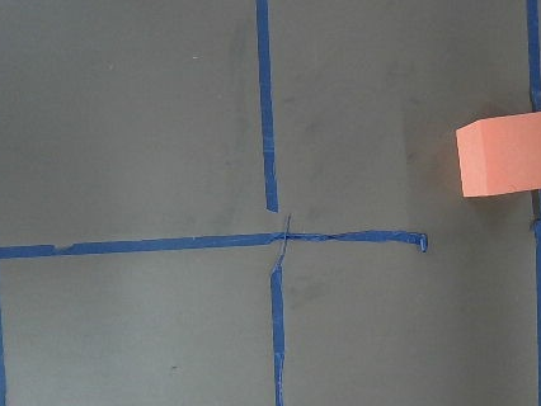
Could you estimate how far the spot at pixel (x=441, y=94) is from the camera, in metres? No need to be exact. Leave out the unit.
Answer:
0.51
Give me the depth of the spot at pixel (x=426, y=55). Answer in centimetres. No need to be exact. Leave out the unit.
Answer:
51
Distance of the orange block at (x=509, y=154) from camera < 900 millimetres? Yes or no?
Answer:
Yes
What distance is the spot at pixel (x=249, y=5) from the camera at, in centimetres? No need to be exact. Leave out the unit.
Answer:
51
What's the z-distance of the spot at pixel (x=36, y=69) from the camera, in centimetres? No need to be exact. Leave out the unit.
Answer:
52
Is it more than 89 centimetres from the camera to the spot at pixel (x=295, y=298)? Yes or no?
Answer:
No
